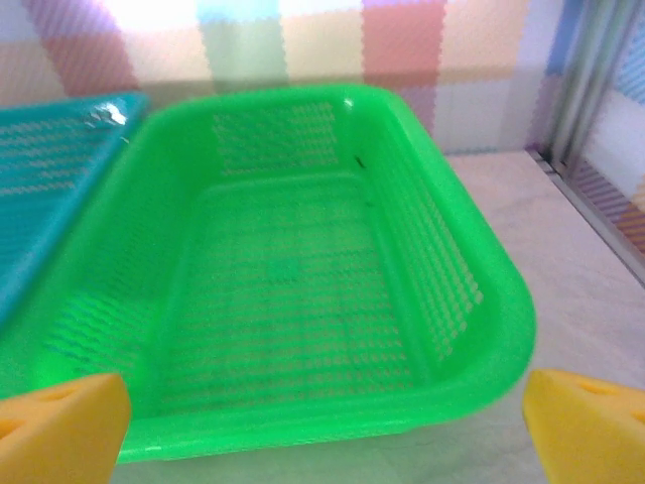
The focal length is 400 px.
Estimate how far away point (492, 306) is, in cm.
19.6
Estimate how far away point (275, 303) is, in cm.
32.2
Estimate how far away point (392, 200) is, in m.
0.363
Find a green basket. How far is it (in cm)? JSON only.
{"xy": [285, 271], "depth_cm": 35.0}
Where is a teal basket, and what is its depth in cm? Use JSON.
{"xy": [58, 145], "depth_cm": 45.1}
